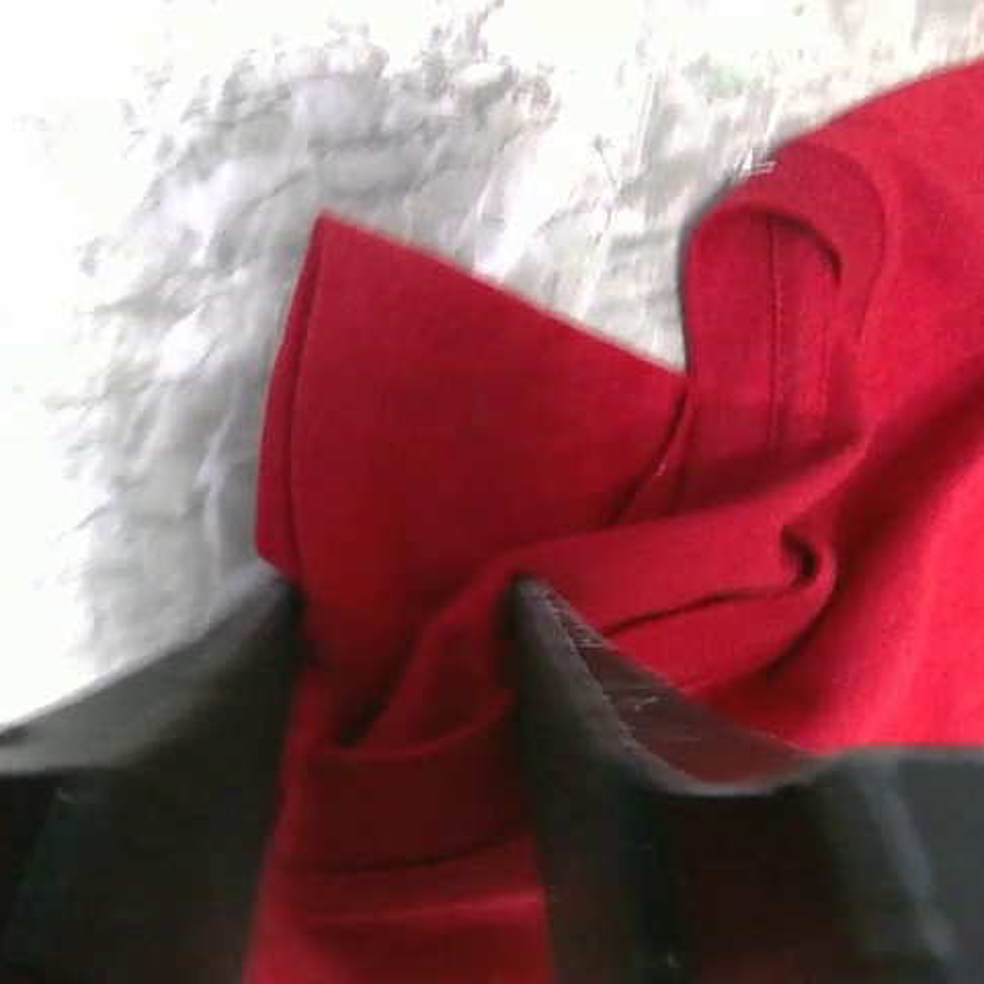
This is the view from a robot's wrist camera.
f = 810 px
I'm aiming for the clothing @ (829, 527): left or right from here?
Right.
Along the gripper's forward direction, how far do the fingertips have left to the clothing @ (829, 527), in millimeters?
Approximately 27mm.
